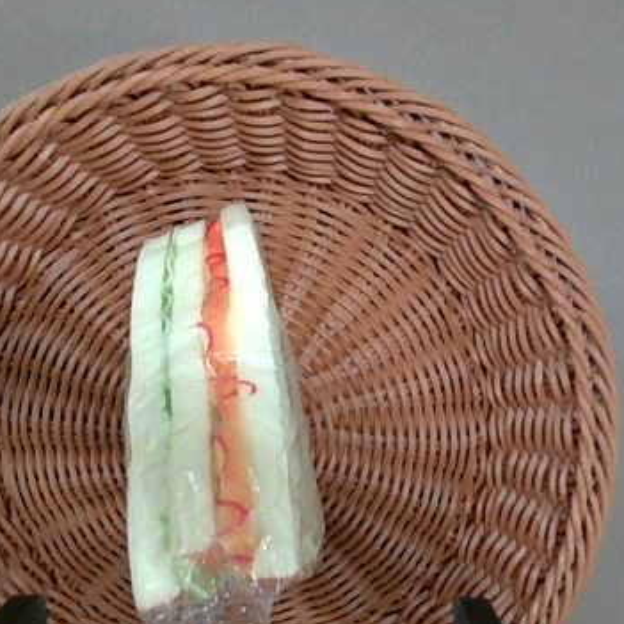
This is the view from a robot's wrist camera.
If the sandwich seen at 217,418 swapped spots with whatever lies at the centre of the frame, would the sandwich seen at 217,418 head right or left?
(a) left (b) right
-> (b) right
Which half of the picture (right or left) would you mask so that the sandwich seen at 217,418 disappears?
(a) right (b) left
-> (b) left
Want the basket seen at 480,326 farther from the image centre? Push it from which side, right or left?
(a) right (b) left
-> (b) left
